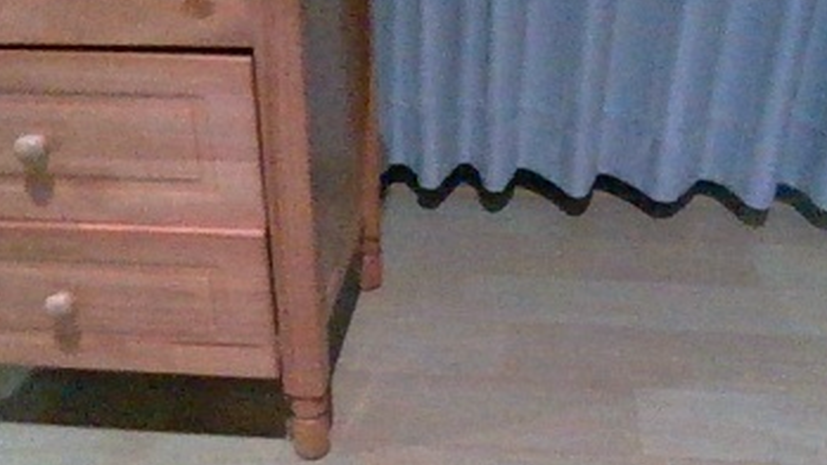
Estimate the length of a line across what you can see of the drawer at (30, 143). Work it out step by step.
True size ≈ 14.3 cm
Endpoints: (28, 219), (33, 53)
Size in pixels = √((33 - 28)² + (219 - 53)²) = 166 px
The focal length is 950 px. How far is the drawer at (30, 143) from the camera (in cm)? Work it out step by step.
Distance from the camera = focal length × true size / size in pixels = 950 × 14.3 / 166 = 81.8 cm
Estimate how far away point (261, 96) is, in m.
0.747
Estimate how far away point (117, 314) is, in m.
0.851
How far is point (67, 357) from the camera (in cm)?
87.9
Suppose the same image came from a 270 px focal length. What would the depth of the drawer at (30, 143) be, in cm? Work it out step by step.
Distance from the camera = focal length × true size / size in pixels = 270 × 14.3 / 166 = 23.3 cm
